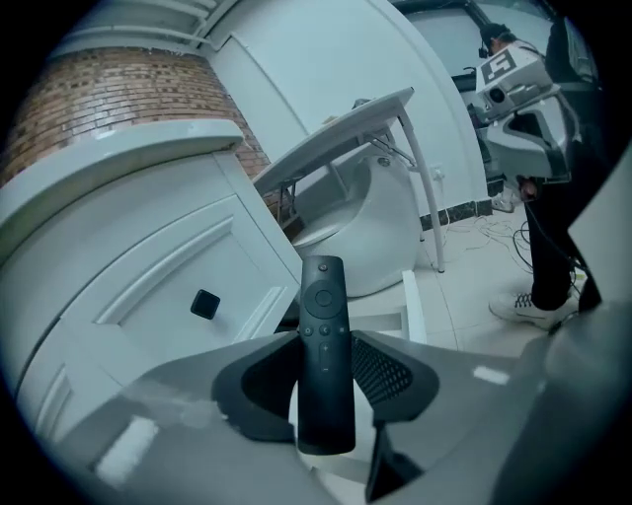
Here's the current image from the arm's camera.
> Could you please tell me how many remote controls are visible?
There is one remote control visible.
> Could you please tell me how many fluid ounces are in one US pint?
16 US fluid ounces.
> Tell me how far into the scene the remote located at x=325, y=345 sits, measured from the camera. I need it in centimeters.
9.5 cm
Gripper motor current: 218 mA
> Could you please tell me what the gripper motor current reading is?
The gripper motor current reading is 218 mA.
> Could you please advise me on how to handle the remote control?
Please hold it gently but firmly by its sides, taking care not to press any of the buttons.
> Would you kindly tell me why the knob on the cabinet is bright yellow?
Actually, the knob on the cabinet is black rather than bright yellow.
